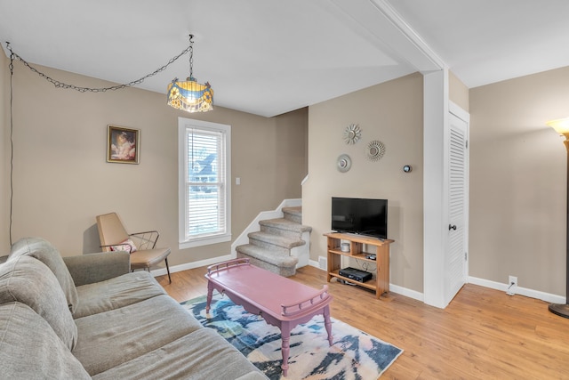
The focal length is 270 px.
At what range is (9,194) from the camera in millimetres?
2705

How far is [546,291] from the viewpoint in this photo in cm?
288

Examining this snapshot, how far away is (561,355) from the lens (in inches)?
79.0

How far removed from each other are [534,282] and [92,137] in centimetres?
526

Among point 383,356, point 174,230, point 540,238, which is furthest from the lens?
point 174,230

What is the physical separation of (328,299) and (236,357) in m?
0.94

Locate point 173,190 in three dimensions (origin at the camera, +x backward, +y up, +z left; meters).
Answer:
(-3.81, 0.00, 1.56)

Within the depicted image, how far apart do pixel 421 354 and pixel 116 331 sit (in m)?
2.11

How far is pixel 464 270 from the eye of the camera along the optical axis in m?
3.34

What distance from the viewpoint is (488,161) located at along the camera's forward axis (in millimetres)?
3230

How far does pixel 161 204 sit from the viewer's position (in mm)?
3705

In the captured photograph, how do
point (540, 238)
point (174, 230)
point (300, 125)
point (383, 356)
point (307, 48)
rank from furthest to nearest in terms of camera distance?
point (300, 125), point (174, 230), point (540, 238), point (307, 48), point (383, 356)

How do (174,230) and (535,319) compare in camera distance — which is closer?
(535,319)

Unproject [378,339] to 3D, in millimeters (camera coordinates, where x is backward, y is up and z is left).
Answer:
(-2211, -1226, -770)

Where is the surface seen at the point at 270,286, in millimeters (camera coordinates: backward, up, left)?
(-2342, -835, 120)

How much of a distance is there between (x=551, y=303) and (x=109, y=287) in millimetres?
4283

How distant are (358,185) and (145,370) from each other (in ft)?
9.59

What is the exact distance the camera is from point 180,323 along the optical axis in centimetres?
164

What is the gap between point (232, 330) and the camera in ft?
7.65

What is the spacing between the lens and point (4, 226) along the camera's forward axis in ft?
8.43

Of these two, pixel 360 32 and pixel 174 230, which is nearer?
pixel 360 32

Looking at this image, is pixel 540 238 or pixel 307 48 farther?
pixel 540 238

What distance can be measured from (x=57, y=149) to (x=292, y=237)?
10.2 feet
